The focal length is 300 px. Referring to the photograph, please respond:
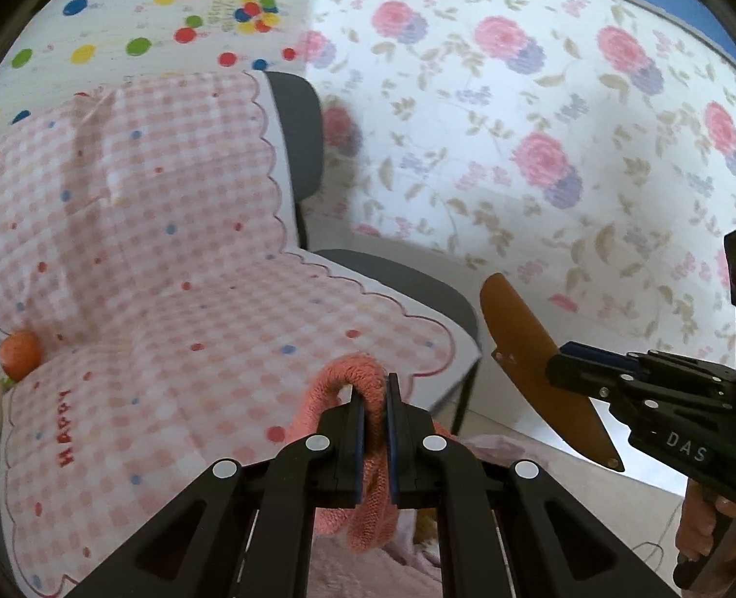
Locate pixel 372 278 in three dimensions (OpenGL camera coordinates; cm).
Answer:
(0.7, 3.0, -43.7)

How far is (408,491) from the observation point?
0.207 feet

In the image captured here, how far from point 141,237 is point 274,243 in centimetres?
23.9

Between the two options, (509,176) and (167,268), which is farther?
(509,176)

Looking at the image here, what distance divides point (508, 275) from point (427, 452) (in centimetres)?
60.0

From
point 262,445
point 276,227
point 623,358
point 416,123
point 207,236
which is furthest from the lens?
point 416,123

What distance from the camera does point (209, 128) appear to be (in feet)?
1.18

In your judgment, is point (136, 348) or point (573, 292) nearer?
point (136, 348)

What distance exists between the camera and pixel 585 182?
16.53 inches

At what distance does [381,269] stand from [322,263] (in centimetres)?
9.8

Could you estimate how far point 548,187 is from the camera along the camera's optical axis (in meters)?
0.47

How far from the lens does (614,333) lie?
0.48 metres

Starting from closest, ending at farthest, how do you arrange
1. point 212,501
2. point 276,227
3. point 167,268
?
point 212,501 → point 167,268 → point 276,227

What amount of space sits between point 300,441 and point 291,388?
187 millimetres

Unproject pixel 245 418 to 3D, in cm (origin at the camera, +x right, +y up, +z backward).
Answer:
(-10.1, -9.6, -21.7)

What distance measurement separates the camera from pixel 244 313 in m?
0.35

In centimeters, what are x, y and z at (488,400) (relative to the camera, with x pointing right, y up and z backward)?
(33.7, -28.1, -75.6)

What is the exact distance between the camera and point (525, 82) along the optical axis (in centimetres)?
39.9

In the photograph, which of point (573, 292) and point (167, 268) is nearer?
point (167, 268)

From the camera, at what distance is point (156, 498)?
0.14 metres

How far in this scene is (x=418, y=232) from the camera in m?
0.68

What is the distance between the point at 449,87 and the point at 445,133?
106 millimetres

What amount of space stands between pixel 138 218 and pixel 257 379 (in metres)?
0.30
